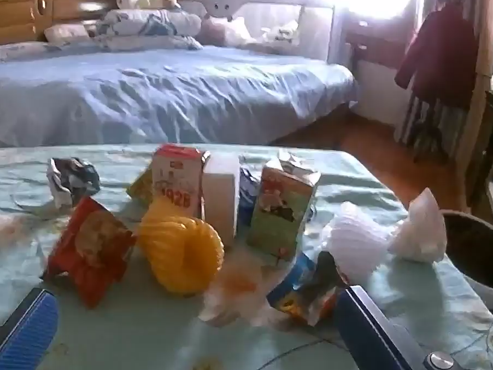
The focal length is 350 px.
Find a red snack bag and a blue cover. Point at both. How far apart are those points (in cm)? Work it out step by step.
Red snack bag: at (93, 249), depth ≈ 27.1 cm
Blue cover: at (214, 93), depth ≈ 87.6 cm
Gap across the image ≈ 33.3 cm
Depth gap = 87.6 - 27.1 = 60.5 cm
Distance = √(gap across the image² + depth gap²) = √(33.3² + 60.5²) = 69.1 cm
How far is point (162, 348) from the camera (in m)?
0.229
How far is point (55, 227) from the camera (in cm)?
37.0
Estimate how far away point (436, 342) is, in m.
0.214
